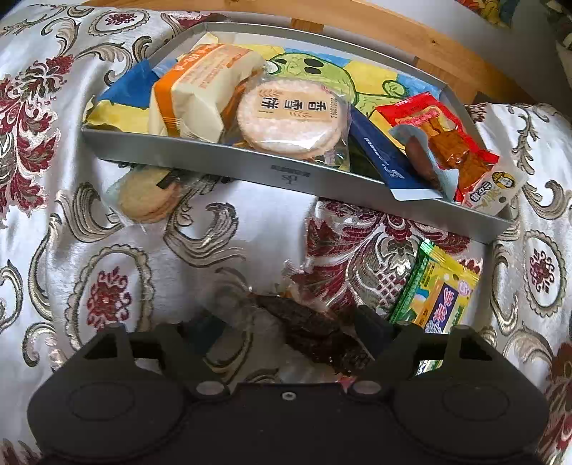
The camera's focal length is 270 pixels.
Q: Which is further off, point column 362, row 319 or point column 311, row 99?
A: point column 311, row 99
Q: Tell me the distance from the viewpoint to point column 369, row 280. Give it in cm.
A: approx. 16.5 cm
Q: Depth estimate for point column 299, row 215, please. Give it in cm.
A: approx. 17.2 cm
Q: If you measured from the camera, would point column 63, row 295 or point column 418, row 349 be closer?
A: point column 418, row 349
